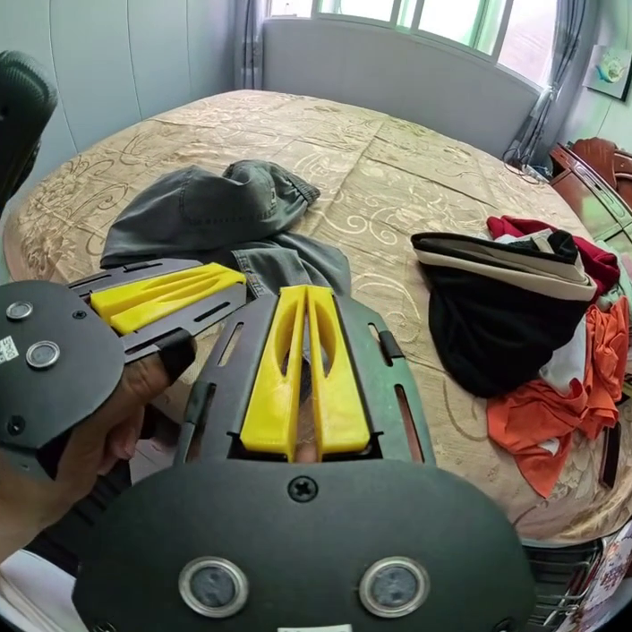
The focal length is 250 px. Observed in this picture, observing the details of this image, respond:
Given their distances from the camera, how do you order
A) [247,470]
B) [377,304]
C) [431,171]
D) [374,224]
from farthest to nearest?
1. [431,171]
2. [374,224]
3. [377,304]
4. [247,470]

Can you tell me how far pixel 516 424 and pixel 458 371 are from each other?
6.23 inches

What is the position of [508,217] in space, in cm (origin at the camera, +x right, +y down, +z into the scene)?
(67.8, -33.4, 68.8)

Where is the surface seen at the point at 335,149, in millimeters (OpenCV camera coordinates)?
(84, -684, 894)

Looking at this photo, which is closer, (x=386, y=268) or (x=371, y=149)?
(x=386, y=268)

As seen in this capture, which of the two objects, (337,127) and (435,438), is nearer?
(435,438)

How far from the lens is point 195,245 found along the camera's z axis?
471 millimetres

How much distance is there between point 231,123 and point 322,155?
1.914 feet

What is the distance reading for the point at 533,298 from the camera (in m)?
0.348

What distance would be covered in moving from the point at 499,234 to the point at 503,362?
0.529m

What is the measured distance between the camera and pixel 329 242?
1.898 ft

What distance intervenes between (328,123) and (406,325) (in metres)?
1.200

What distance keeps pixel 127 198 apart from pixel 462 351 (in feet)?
3.206

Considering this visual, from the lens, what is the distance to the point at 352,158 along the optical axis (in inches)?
33.95

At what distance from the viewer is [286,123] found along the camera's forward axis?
1.036 m

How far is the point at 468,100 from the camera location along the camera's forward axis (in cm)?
153.2

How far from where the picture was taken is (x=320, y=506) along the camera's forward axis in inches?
1.82

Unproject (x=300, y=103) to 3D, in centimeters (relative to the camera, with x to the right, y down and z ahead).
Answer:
(-9.7, -142.4, 131.8)

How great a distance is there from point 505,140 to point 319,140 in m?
2.155

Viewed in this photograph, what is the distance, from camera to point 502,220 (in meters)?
0.693

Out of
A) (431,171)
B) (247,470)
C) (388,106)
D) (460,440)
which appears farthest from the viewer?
(388,106)

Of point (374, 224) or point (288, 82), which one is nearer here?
point (374, 224)

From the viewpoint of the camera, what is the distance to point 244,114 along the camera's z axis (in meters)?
1.089
